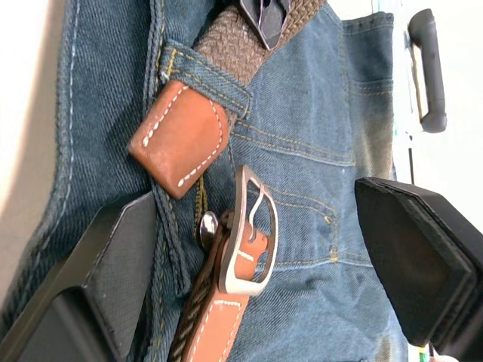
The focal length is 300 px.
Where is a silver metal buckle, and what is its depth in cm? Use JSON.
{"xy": [230, 284], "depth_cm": 9.5}
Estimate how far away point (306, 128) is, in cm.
20.1
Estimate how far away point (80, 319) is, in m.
0.057
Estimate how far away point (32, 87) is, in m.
0.083
